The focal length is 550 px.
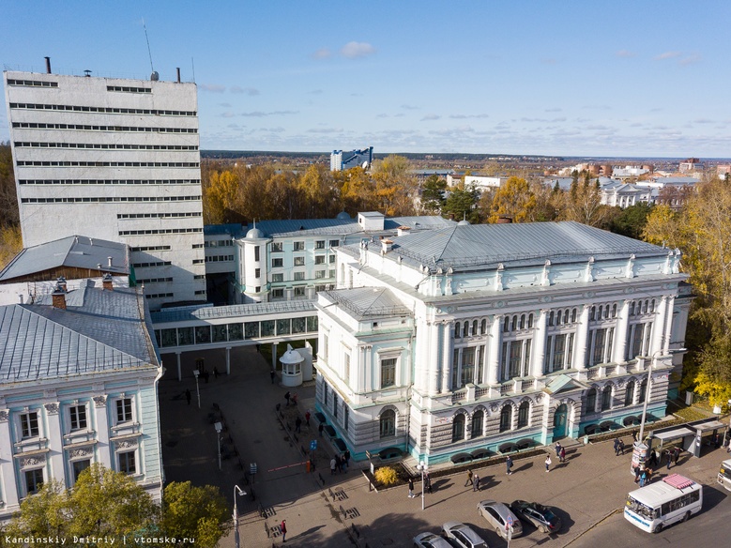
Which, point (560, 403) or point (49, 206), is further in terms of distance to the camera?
point (49, 206)

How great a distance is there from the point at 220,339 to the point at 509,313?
23314 mm

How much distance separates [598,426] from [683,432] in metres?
5.08

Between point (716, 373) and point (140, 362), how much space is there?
38290 millimetres

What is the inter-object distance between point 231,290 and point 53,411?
42382 millimetres

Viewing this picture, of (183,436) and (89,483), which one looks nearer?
(89,483)

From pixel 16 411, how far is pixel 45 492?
6206mm

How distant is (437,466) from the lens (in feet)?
106

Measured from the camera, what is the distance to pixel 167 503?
19.7 meters

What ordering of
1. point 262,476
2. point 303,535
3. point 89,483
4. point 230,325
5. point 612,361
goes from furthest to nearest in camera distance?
1. point 230,325
2. point 612,361
3. point 262,476
4. point 303,535
5. point 89,483

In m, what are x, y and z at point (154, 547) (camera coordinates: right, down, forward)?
(-6.75, 8.75, 17.47)

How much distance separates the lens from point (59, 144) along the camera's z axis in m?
49.4

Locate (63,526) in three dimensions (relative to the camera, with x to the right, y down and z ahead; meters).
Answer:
(-9.26, 7.75, 16.74)

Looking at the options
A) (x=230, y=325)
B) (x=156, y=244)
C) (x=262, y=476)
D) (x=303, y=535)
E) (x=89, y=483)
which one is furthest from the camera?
(x=156, y=244)

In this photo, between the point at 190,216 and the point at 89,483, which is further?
the point at 190,216

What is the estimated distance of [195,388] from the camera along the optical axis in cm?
4301

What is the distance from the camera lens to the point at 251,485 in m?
30.2

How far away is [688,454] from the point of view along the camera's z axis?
3508 centimetres

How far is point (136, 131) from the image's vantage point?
2028 inches

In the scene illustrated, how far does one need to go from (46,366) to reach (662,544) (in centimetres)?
2917

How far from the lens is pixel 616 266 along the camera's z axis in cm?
3549

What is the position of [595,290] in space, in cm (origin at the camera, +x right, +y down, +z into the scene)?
(1444, 103, 3430)

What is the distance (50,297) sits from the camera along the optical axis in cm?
3172
